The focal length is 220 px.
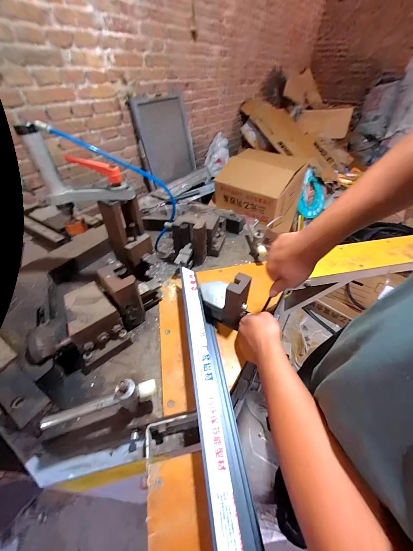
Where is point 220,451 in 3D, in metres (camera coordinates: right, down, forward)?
(0.018, 0.224, 0.284)

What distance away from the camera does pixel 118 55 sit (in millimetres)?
1353

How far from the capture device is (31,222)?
756 mm

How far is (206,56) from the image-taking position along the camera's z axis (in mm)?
1991

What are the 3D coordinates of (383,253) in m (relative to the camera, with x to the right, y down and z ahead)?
(0.562, -0.071, 0.706)

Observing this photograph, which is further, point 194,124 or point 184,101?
point 194,124

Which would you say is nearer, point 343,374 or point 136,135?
point 343,374

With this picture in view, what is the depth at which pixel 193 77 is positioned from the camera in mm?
1958

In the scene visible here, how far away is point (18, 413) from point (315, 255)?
508 mm

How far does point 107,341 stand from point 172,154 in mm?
1848

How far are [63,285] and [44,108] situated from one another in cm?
113.3

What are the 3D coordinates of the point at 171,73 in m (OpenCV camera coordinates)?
(-0.268, -1.561, 1.718)

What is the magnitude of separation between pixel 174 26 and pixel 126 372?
2.247 meters

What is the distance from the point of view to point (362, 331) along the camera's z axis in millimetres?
242

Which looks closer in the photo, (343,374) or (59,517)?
(343,374)

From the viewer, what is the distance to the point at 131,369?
1.402 ft

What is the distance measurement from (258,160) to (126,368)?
1.555 m

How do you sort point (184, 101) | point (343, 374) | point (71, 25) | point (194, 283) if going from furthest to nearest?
point (184, 101) > point (71, 25) > point (194, 283) > point (343, 374)

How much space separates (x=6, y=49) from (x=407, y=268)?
70.35 inches

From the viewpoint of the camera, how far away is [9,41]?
3.168ft

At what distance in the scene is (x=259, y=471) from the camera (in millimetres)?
1050

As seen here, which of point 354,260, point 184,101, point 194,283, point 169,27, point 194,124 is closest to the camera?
point 194,283

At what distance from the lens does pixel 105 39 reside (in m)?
1.270
